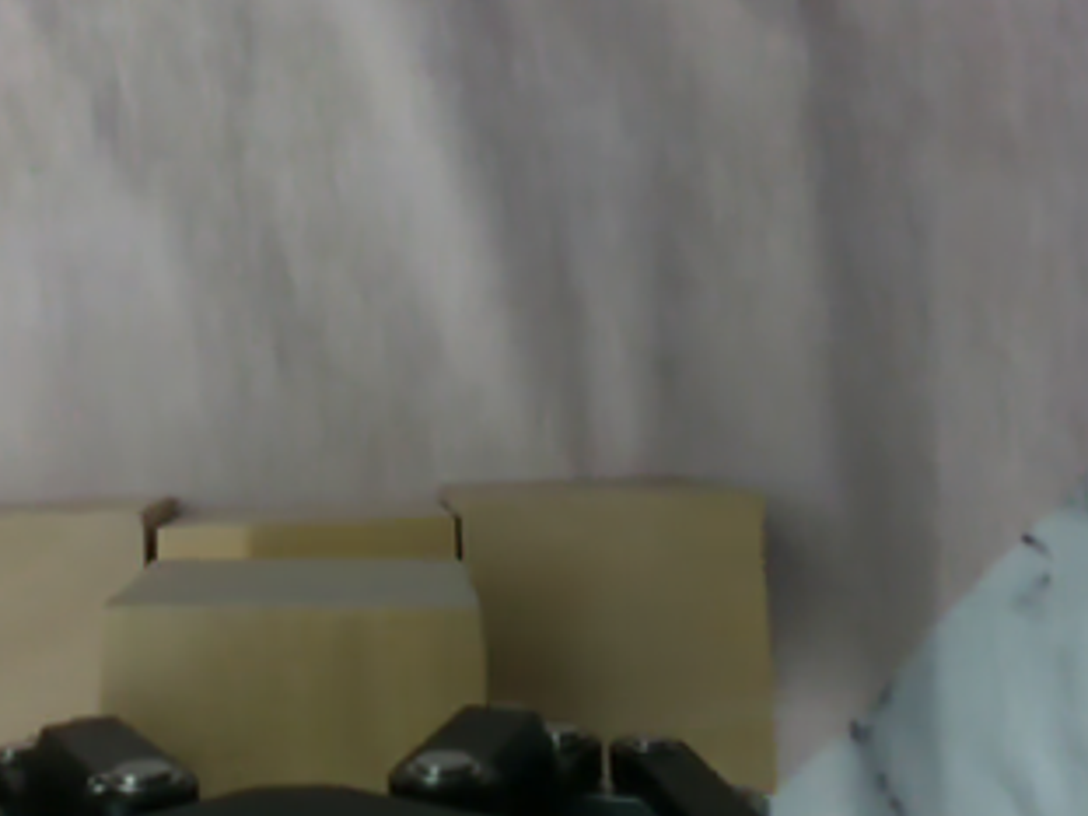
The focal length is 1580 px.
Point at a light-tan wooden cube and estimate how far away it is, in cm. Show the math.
Position in the image: (617, 565)
Edge pixels: (610, 485), (610, 733)
Size in the image = 733 - 485 = 248 px
Physical size ≈ 4.9 cm
Depth = focal length × physical size / size in the image = 1580 × 4.9 / 248 = 31.2 cm
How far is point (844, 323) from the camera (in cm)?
37.8
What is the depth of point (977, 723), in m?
0.372
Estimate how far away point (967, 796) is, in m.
0.370
